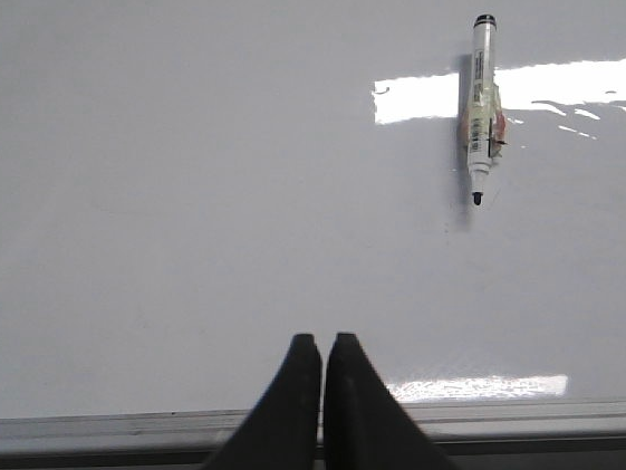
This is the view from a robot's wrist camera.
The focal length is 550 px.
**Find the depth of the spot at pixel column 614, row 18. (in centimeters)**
39.8 cm.

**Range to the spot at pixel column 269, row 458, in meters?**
0.071 m.

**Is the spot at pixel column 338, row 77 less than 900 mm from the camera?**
Yes.

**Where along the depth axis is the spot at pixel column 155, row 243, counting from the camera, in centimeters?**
35.5 cm.

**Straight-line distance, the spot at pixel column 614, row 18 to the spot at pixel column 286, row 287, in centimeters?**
31.0 cm.

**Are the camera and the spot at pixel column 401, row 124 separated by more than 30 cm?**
Yes.

